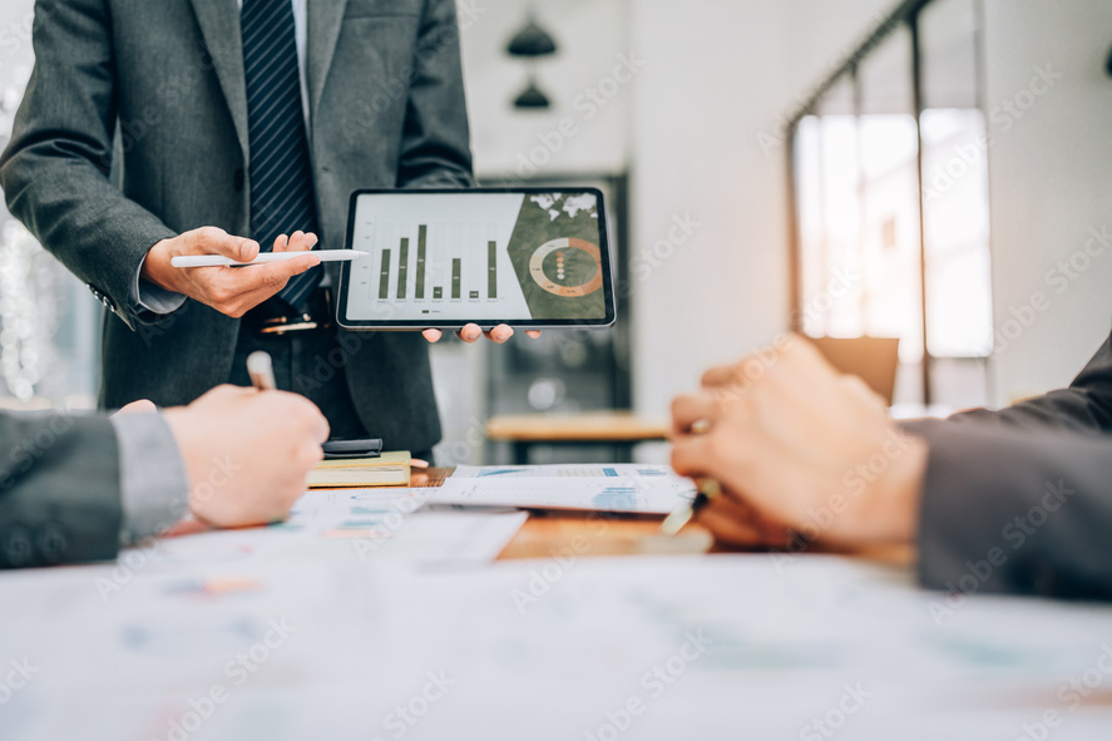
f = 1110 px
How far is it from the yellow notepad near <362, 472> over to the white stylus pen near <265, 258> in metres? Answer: about 0.198 meters
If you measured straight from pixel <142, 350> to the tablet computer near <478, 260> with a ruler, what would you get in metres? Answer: about 0.398 meters
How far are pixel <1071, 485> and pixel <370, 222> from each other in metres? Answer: about 0.681 meters
